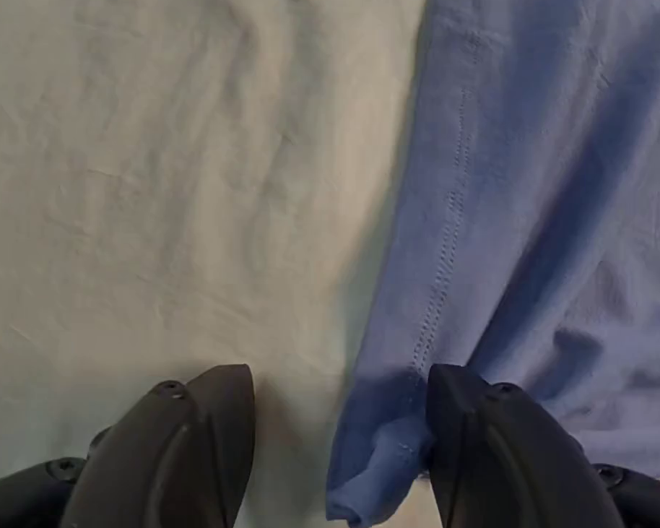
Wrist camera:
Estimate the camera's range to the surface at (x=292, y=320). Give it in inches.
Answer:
About 4.8 inches from the camera.
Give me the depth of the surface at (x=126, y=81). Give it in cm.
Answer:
Around 13.2 centimetres.
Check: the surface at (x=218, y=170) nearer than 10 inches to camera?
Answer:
Yes
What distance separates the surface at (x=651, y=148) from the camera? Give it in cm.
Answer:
About 13.8 centimetres.
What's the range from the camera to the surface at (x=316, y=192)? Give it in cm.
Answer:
12.8 centimetres or so.
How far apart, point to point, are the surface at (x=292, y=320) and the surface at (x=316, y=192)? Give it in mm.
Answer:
Roughly 41 millimetres.
